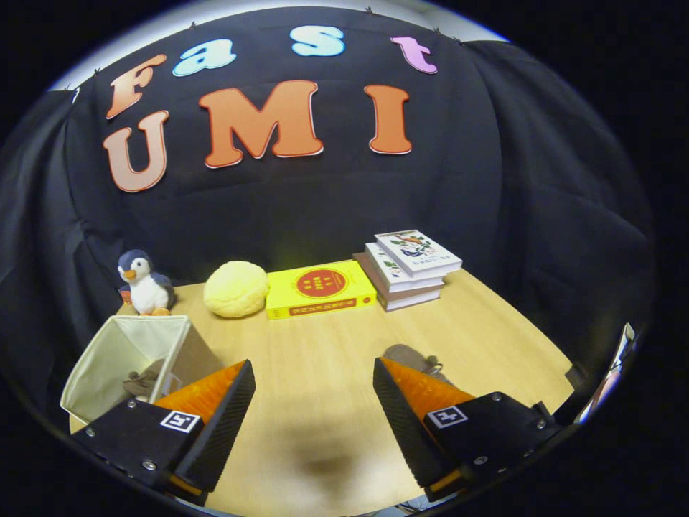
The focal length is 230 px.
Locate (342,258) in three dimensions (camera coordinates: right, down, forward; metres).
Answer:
(-0.006, 0.001, 0.802)

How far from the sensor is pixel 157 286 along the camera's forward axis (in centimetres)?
45.9

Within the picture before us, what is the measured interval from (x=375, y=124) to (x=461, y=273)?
57.9 centimetres

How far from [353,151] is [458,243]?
58.7 cm

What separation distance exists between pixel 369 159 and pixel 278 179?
0.288m

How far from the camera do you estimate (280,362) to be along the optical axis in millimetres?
376

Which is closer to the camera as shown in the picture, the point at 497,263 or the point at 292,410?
the point at 292,410

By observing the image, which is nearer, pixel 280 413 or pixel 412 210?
pixel 280 413

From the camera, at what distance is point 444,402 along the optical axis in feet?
0.266

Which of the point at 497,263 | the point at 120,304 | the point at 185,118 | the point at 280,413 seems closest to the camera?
the point at 280,413

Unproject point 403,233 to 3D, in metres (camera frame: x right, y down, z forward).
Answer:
(0.185, -0.091, 0.715)

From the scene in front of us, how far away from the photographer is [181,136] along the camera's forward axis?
0.484m

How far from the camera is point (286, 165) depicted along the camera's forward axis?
2.040 feet

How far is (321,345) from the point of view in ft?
1.388

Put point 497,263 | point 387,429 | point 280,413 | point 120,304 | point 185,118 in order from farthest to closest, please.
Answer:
1. point 497,263
2. point 120,304
3. point 185,118
4. point 280,413
5. point 387,429

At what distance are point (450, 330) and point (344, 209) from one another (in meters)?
0.504

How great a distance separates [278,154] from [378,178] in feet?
1.052

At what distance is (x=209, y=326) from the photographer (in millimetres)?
451

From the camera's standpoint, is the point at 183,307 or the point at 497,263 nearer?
the point at 183,307

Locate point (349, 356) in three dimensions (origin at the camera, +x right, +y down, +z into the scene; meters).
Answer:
(0.013, 0.204, 0.396)

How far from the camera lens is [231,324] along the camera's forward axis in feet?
1.526

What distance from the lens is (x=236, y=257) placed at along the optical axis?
2.354 ft

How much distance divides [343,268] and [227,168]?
47.2 cm
